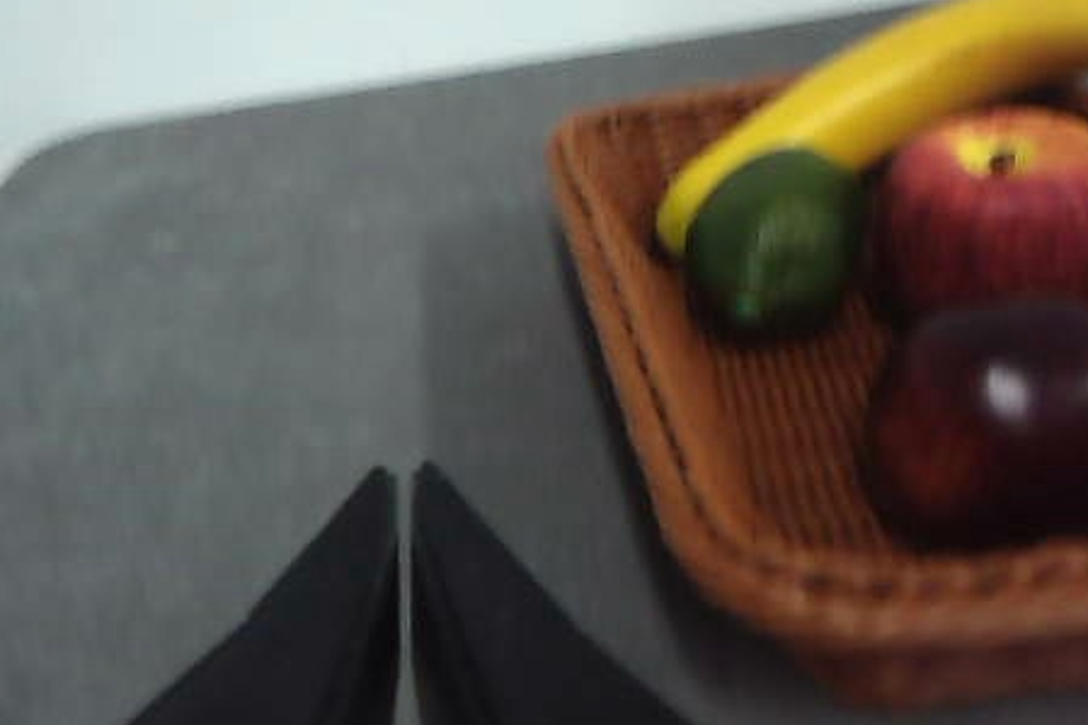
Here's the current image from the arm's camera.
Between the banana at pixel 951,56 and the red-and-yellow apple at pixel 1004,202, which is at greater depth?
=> The banana is further.
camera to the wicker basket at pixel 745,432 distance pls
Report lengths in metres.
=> 0.339 m, roughly.
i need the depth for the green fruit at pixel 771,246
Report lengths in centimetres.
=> That's 35.2 cm.
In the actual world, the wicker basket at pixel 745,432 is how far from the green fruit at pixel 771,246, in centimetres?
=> The distance is about 6.0 cm.
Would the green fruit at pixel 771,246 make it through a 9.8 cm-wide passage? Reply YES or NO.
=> YES.
